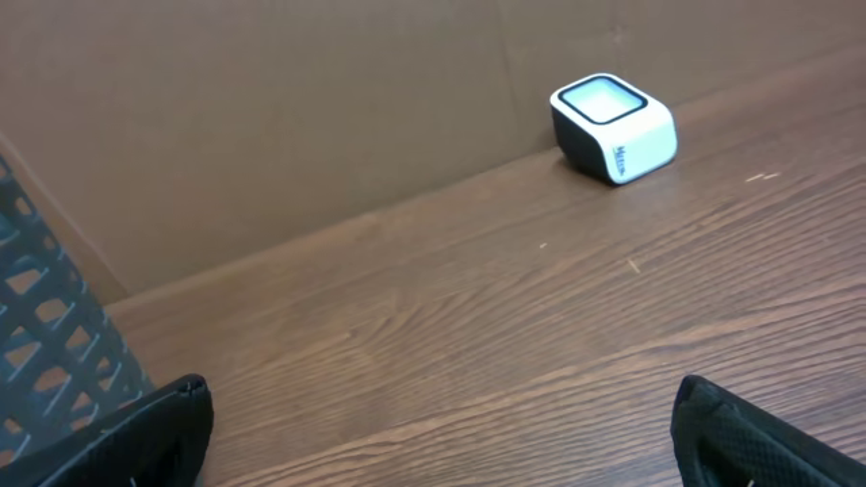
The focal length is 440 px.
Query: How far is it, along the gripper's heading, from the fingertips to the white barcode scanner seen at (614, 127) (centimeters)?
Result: around 39.6 centimeters
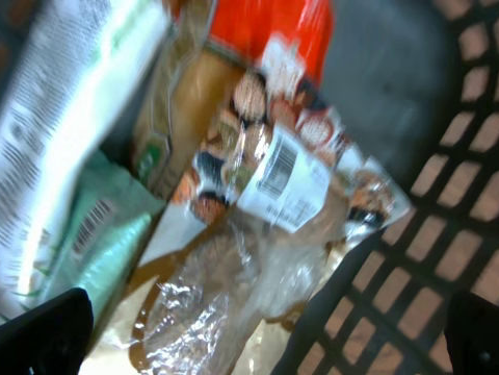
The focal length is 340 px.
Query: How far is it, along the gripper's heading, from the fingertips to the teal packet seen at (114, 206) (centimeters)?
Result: around 6.9 centimeters
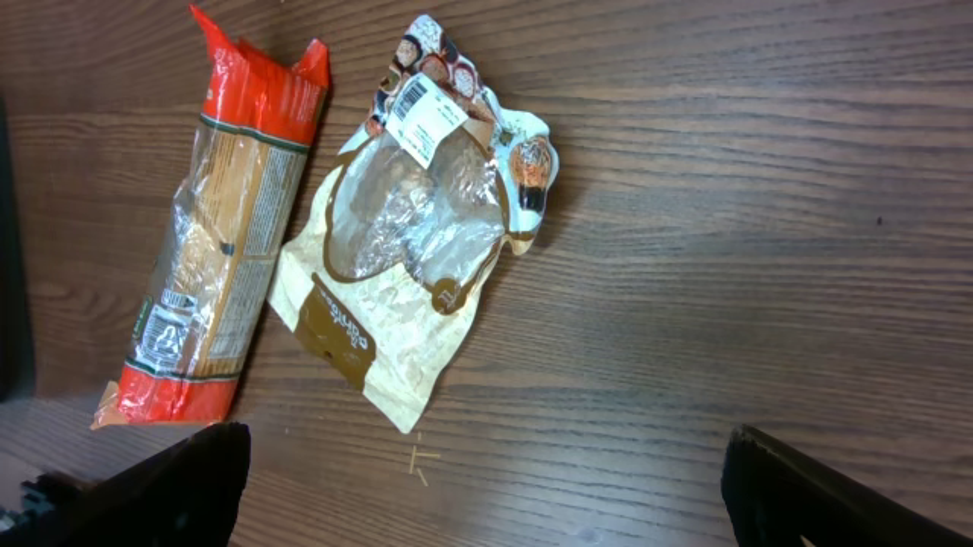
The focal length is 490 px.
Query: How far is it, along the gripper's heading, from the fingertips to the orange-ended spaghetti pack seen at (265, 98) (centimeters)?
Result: around 24.4 centimeters
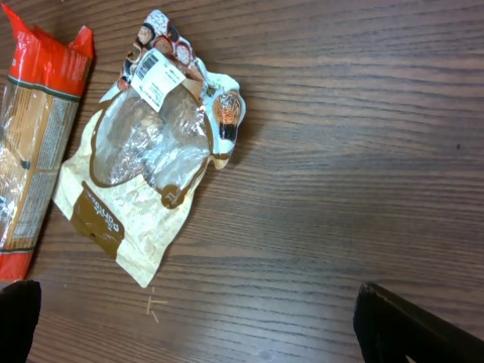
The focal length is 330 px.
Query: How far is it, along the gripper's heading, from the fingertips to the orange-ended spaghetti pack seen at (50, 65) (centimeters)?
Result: around 24.4 centimeters
